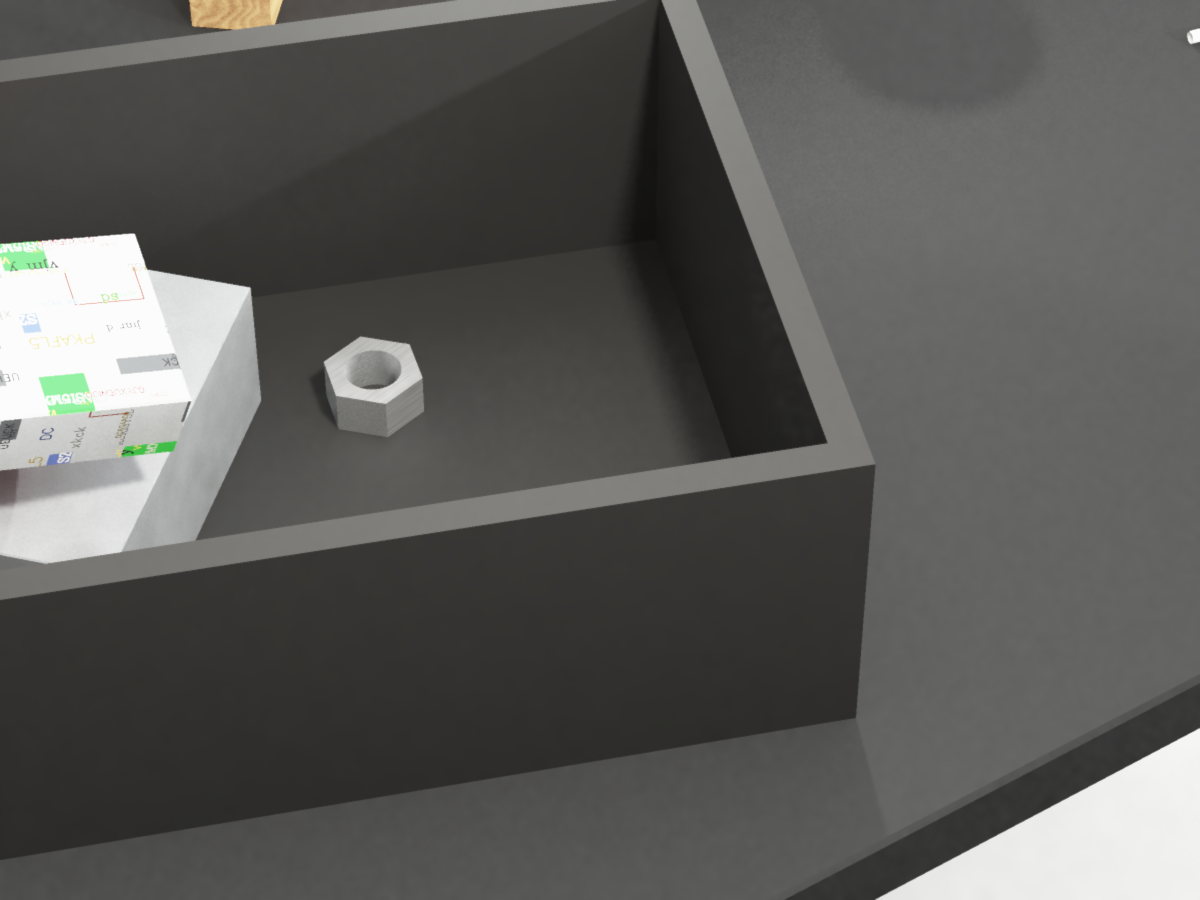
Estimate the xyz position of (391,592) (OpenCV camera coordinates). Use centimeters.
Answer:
(-6.4, 4.4, 108.3)

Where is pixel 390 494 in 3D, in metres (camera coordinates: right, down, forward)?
(-0.074, 0.016, 1.245)

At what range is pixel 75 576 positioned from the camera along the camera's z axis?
105.6cm

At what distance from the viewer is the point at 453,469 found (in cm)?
125.4

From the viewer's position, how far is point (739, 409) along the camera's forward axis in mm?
1230

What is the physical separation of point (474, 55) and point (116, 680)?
297 mm

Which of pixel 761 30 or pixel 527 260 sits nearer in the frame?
pixel 527 260

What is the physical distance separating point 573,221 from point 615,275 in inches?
1.02

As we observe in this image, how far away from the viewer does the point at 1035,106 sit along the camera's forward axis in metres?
1.405

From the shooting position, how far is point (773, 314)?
114.8cm

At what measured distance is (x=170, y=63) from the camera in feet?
4.053

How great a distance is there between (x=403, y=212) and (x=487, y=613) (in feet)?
0.828

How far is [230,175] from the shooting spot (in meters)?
1.276

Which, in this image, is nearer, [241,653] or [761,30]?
[241,653]

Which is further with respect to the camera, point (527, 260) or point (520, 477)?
point (527, 260)

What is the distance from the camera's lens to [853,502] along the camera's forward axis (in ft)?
3.609

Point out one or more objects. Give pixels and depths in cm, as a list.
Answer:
- nut [370, 370]: 128.0 cm

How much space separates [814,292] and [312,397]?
196 millimetres
